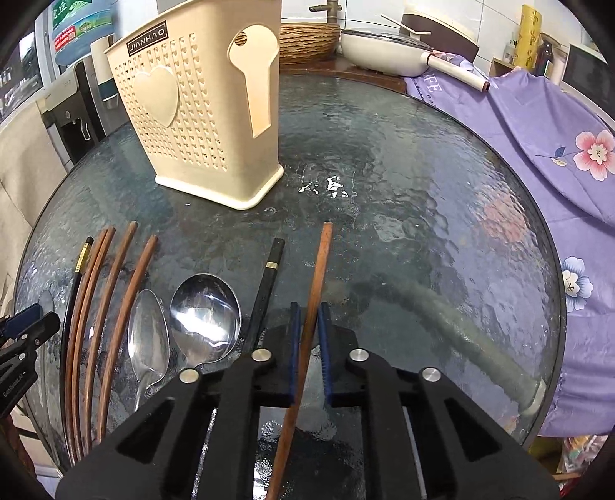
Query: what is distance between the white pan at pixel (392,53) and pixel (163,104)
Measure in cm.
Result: 60.2 cm
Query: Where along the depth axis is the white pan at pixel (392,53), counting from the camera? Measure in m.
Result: 0.428 m
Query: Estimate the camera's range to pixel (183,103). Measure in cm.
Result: 11.4 cm
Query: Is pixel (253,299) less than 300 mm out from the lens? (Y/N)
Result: Y
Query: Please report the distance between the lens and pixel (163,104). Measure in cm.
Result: 11.8 cm
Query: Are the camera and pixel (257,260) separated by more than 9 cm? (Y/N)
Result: Y
